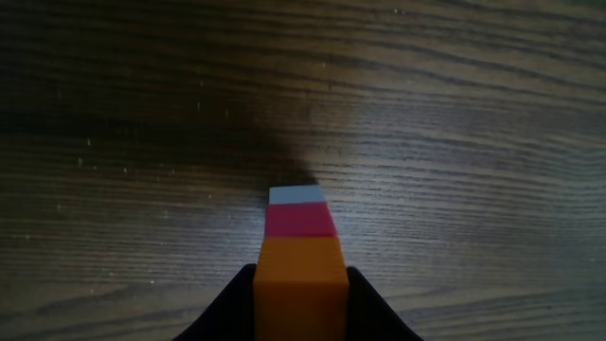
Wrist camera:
estimated depth of the red cube at [300, 220] = 12 centimetres
the orange cube at [298, 283] camera distance = 8 centimetres
the white cube at [295, 195] depth (from camera) = 15 centimetres
